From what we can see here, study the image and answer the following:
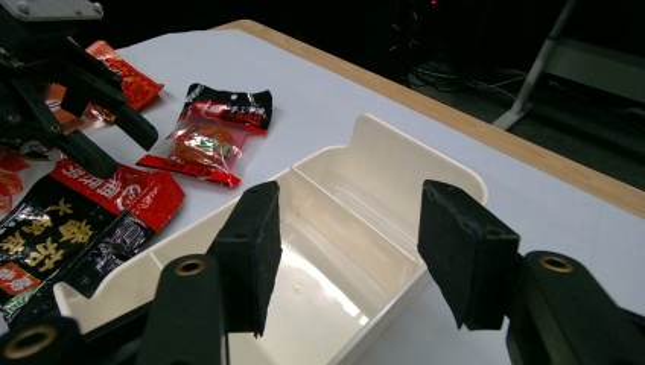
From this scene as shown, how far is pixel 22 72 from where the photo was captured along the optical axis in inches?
9.45

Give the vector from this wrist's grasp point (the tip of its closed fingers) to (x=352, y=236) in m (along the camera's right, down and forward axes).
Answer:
(0.015, 0.032, 0.140)

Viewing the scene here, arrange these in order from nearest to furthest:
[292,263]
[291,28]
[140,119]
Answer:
[292,263] < [140,119] < [291,28]

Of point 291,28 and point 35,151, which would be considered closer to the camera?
point 35,151

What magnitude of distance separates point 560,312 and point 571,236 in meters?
0.31

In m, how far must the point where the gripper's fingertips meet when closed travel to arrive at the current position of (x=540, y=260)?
0.06

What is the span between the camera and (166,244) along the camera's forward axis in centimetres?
22.4

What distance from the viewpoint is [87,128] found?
0.40 meters

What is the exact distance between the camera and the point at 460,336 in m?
0.24

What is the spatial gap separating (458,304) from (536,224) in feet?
0.94

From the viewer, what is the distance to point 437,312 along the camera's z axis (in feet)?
0.81

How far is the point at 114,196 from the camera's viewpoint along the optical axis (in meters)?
0.30

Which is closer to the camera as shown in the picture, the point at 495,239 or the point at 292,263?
the point at 495,239

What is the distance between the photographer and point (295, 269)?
0.877ft

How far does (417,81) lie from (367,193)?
1705 mm

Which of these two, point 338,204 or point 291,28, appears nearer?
point 338,204

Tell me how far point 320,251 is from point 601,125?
1.90 meters

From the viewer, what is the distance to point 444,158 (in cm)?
23.7

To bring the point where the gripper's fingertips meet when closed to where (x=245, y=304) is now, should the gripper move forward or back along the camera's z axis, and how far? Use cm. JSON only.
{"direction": "back", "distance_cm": 3.8}

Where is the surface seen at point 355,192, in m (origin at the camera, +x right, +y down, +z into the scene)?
(0.033, 0.008, 0.318)

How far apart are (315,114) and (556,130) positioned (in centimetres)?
157.4

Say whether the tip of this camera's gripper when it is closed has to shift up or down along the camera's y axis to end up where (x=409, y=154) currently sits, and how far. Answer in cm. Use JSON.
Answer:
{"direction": "up", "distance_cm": 3.1}

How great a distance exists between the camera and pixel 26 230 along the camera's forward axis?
26.4 centimetres

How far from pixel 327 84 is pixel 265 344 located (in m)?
0.37

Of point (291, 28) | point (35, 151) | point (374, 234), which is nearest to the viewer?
point (374, 234)

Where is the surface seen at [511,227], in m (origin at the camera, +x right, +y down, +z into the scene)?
(0.178, 0.041, 0.307)

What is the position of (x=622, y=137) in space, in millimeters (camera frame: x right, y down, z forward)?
(1391, -213, 1511)
